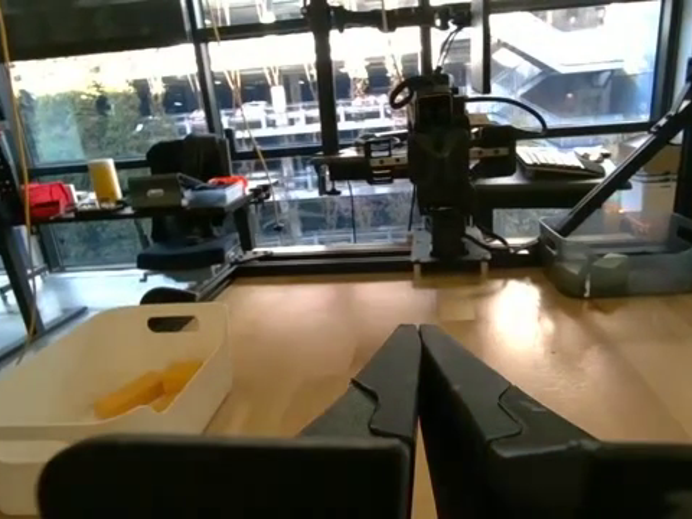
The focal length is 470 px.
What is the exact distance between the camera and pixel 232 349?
56.9cm

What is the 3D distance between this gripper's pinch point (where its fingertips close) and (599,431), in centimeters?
33.2

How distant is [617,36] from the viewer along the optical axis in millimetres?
2935

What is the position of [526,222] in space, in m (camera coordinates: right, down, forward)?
(0.430, -0.087, 1.083)

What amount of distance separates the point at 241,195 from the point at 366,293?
5.183 ft

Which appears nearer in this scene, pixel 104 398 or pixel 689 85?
pixel 104 398

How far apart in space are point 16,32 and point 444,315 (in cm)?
417.0

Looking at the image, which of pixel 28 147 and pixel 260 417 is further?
pixel 28 147

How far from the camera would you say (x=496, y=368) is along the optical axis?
1.528 feet

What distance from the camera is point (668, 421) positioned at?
0.359 metres

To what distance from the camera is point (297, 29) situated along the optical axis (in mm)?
3174

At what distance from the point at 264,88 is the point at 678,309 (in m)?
3.204

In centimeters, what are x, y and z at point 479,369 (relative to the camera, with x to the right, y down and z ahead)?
(2.3, 1.9, 7.9)

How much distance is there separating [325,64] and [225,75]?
91.80 inches

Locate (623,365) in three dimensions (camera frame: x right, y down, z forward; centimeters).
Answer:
(27.6, 10.5, 44.4)

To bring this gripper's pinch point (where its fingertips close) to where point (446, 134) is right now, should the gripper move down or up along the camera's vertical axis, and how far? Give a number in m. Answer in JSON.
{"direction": "up", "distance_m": 0.172}

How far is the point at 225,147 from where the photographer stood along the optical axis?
284.5 centimetres

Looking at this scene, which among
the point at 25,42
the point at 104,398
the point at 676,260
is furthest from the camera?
the point at 25,42

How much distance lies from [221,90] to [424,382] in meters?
3.623

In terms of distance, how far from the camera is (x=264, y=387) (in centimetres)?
47.8

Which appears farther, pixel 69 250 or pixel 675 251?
pixel 69 250

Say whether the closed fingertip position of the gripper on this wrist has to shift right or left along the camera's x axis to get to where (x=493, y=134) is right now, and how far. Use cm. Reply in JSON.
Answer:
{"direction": "right", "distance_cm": 16.6}

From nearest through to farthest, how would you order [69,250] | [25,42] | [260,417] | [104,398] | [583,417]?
1. [583,417]
2. [260,417]
3. [104,398]
4. [25,42]
5. [69,250]

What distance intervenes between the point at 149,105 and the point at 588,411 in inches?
147.14

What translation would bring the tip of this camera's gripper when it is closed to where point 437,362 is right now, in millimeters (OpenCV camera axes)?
(-1, -2, -26)

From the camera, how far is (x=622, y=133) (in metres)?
3.040

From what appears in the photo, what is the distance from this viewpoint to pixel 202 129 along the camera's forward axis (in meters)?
3.482
